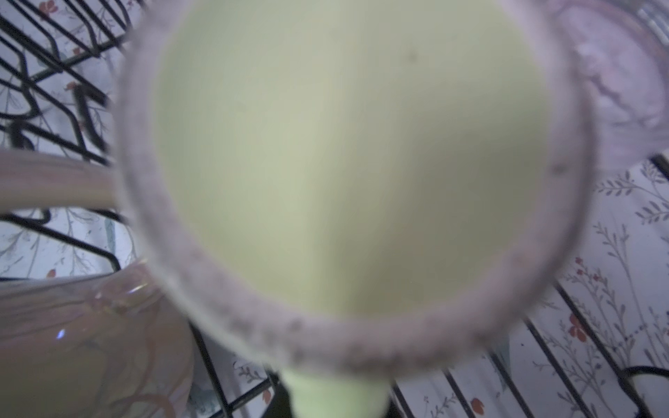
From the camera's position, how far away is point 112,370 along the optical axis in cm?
8.0

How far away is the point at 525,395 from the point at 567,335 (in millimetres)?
44

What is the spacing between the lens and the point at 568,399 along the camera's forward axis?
136 mm

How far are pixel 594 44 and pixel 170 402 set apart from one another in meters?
0.36

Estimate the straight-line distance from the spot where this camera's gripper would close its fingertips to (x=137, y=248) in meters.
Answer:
0.14

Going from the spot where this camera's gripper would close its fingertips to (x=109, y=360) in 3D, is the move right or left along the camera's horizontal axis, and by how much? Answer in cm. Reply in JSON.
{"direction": "left", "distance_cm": 7.5}

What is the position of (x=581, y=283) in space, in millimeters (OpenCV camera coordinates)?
(161, 49, 150)

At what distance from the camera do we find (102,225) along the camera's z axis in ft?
0.51

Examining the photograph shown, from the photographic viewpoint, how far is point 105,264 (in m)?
0.15

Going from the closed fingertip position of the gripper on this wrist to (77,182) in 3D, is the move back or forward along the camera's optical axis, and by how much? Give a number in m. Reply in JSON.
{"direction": "back", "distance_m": 0.039}

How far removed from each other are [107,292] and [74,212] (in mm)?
115

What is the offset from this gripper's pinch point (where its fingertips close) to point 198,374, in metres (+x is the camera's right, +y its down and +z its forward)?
(-0.077, 0.043, 0.042)

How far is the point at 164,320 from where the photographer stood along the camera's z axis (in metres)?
0.10

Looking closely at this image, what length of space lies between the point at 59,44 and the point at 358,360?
0.30 m

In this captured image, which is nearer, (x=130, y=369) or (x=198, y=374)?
(x=130, y=369)

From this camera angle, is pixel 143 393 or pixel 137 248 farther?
pixel 137 248

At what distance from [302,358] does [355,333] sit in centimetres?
1.8

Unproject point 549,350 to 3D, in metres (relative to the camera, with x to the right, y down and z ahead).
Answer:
(0.132, 0.084, 0.141)

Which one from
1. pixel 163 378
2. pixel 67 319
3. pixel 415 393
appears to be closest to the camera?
pixel 67 319

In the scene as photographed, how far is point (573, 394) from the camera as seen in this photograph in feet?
0.45

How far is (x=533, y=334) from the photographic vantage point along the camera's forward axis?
0.470ft

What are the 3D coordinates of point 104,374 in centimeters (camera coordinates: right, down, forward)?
(-7.6, 5.3, 7.7)

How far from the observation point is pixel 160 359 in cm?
9.8

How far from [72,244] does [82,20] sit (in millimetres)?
169

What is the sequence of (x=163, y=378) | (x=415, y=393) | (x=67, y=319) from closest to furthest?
(x=67, y=319)
(x=163, y=378)
(x=415, y=393)

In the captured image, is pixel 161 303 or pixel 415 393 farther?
pixel 415 393

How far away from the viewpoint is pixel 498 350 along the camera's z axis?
14.1 cm
